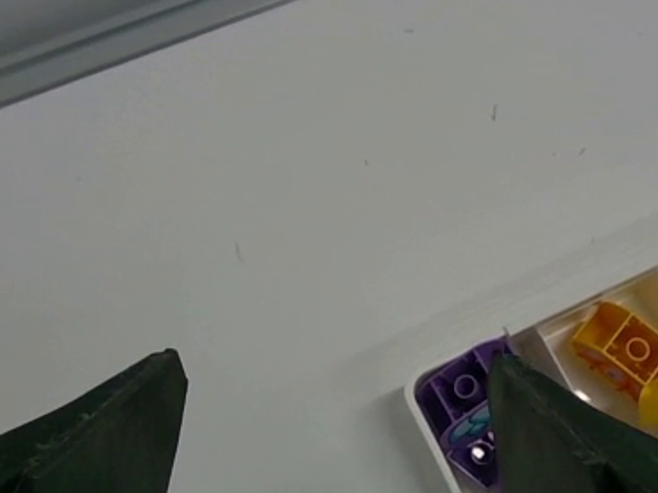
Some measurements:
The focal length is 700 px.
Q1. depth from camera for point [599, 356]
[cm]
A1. The camera is 39.8 centimetres from point [599, 356].

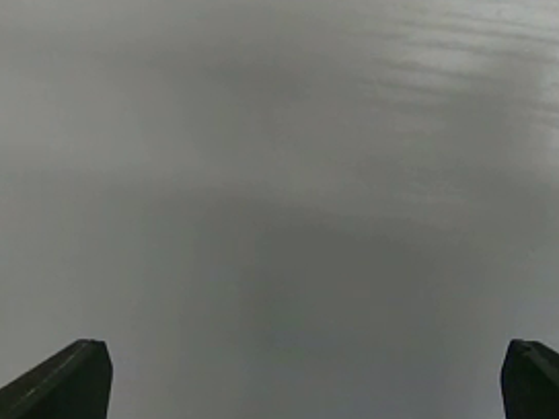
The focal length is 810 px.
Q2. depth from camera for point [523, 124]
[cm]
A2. The camera is 21.4 centimetres from point [523, 124].

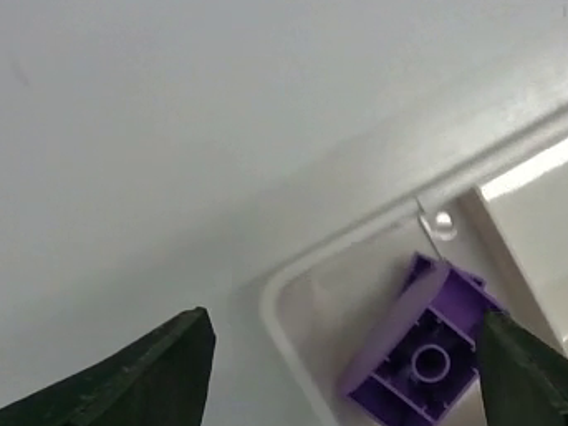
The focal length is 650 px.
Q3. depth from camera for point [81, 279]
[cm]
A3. The camera is 29.9 centimetres from point [81, 279].

